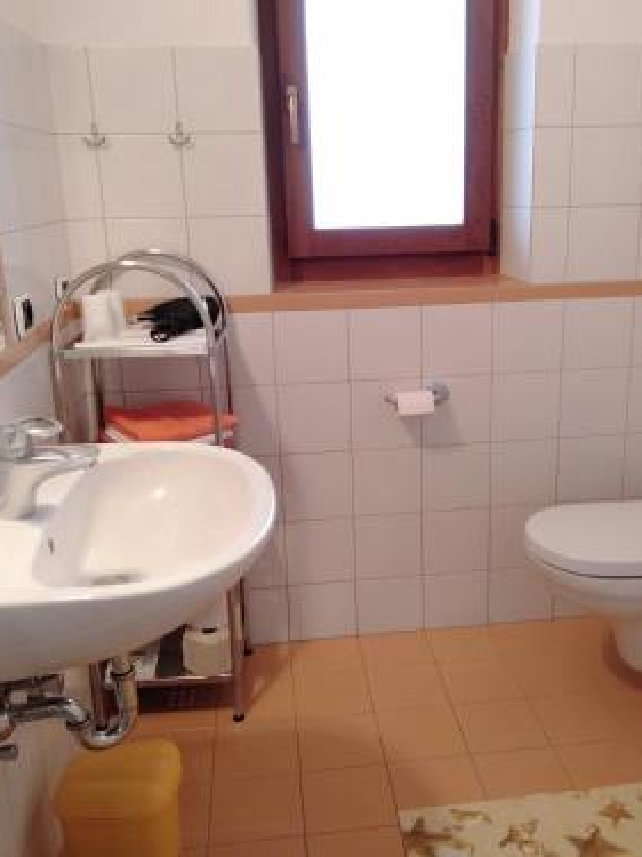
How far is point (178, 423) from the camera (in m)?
1.917
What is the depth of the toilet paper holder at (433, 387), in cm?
220.1
